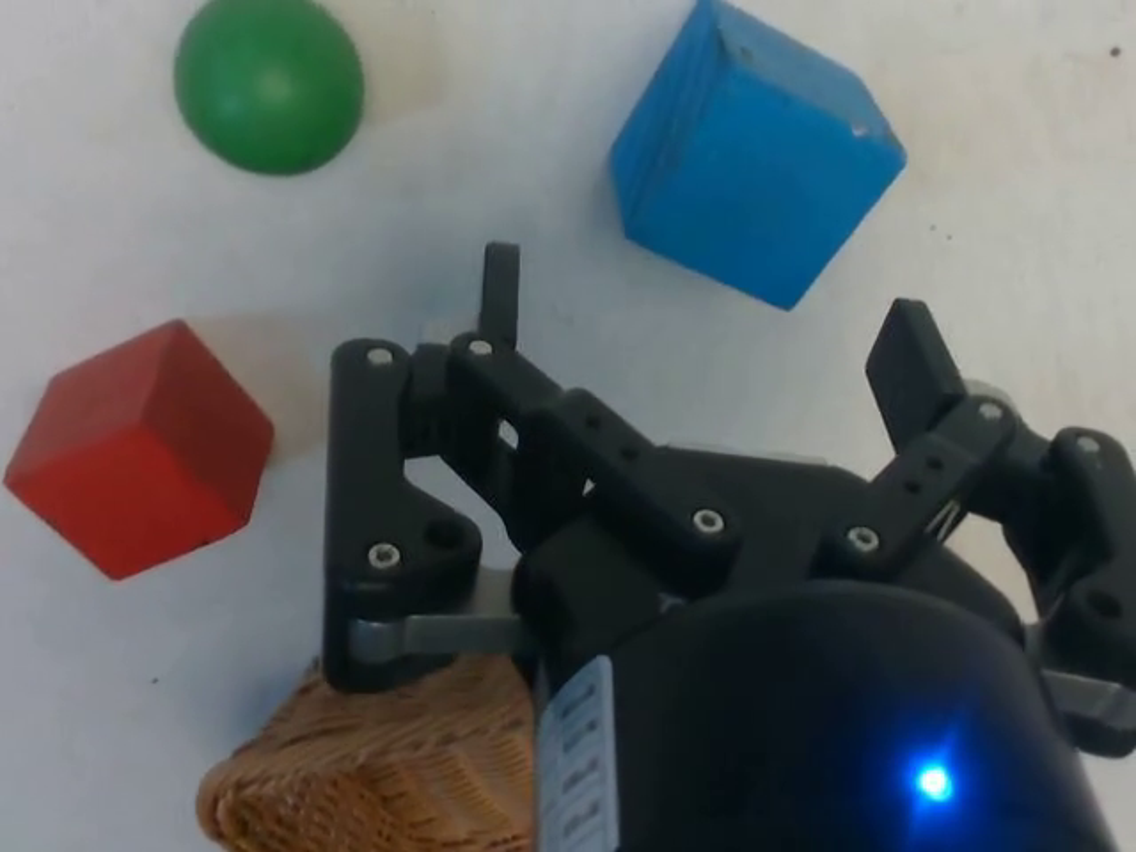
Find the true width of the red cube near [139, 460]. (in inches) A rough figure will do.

3

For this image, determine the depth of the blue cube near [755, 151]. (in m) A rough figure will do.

0.25

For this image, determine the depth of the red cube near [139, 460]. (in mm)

301

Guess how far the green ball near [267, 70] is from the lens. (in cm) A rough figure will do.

24

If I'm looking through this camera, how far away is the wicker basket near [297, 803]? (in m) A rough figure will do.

0.43

